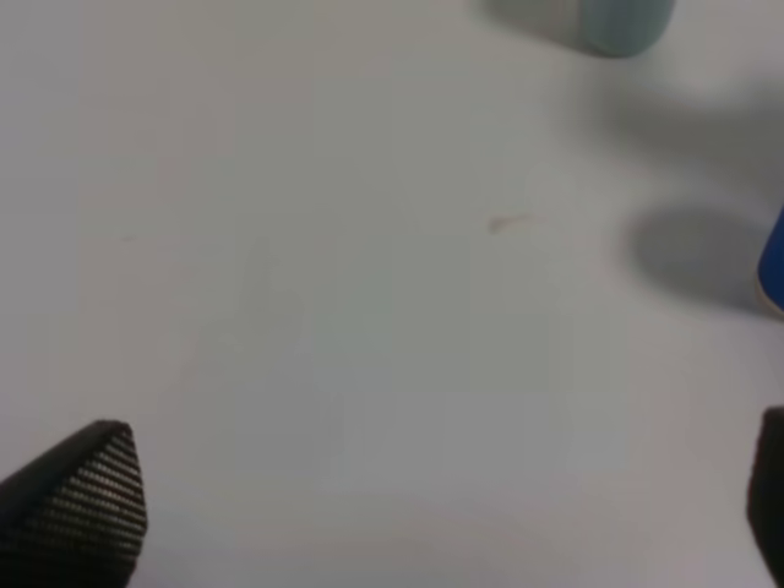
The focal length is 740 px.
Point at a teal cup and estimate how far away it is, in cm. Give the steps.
Location: (619, 27)
Opposite edges: (581, 28), (665, 28)
Size in the image = 665 - 581 = 84 px
Real size: about 5.5 cm
Distance from the camera = focal length * real size / size in the image = 740 * 5.5 / 84 = 48.5 cm
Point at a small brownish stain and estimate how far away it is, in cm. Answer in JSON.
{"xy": [499, 223], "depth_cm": 44.3}
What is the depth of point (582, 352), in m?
0.392
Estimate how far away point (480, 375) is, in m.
0.386
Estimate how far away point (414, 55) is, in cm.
53.8
